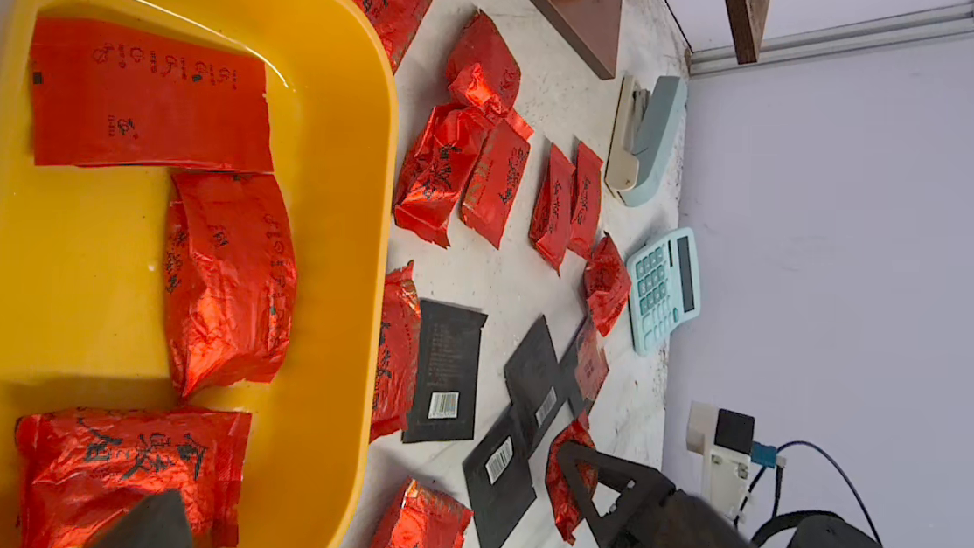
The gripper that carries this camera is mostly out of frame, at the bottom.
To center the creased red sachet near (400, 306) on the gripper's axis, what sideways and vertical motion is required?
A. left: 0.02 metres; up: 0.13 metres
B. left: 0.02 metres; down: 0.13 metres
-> B.
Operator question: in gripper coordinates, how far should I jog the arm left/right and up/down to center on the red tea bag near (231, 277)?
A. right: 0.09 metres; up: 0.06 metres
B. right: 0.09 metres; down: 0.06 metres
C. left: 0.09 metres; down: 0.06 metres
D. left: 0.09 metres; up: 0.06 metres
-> C.
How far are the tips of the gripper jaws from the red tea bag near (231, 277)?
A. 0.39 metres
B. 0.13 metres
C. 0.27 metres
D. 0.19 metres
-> D.
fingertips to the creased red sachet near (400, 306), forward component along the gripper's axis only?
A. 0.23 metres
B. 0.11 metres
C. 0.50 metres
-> A.
